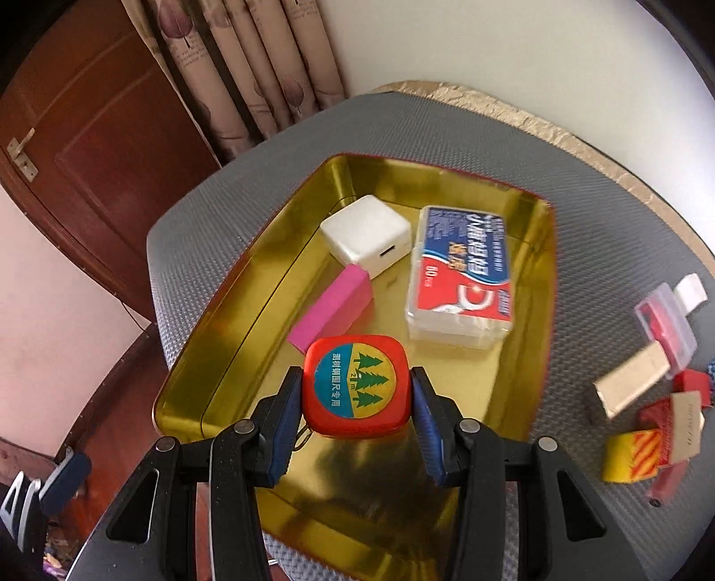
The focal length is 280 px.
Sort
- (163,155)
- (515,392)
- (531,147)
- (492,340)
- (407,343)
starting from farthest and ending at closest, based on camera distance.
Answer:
(163,155)
(531,147)
(407,343)
(492,340)
(515,392)

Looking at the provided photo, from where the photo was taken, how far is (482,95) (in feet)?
1.086

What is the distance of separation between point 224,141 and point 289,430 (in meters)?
0.715

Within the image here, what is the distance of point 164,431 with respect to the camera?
0.373 feet

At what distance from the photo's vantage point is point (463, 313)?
13.6 centimetres

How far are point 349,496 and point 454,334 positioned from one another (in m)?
0.112

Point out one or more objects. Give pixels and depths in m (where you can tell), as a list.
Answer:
- white charger block [364,235]: 0.176 m
- yellow block [632,455]
- red tape measure [356,386]: 0.102 m
- clear box [460,277]
- red tin [214,357]: 0.156 m
- pink block [333,310]: 0.152 m

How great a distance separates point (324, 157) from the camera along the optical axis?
29.9cm

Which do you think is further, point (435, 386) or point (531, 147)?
point (531, 147)

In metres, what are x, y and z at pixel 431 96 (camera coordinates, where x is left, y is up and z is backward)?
(-0.128, 0.348, -0.354)

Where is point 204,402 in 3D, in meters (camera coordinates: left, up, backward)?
(0.099, -0.065, -0.152)

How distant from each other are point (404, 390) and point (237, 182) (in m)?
0.340

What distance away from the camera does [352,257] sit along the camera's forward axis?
17.0 centimetres

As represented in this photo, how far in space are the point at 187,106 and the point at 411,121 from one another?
53.5 cm

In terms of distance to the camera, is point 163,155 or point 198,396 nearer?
point 198,396

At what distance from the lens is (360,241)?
6.86 inches

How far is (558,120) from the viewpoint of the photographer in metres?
0.268

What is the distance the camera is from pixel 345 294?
0.156m
